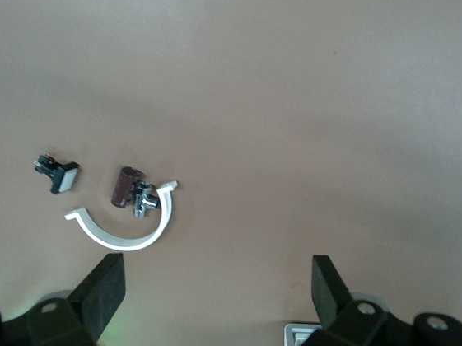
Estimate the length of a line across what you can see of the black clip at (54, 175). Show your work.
Physical size ~ 6.2 cm
Edges: (35, 170), (74, 181)
Size in pixels = sqrt((74 - 35)**2 + (181 - 170)**2) = 41 px
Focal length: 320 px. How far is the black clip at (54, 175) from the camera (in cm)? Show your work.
Depth = focal length * physical size / size in pixels = 320 * 6.2 / 41 = 48.4 cm
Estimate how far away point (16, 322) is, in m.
0.105
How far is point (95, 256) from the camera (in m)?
0.568
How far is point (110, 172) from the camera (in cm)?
52.0
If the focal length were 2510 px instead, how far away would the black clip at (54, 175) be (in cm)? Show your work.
Depth = focal length * physical size / size in pixels = 2510 * 6.2 / 41 = 379.6 cm
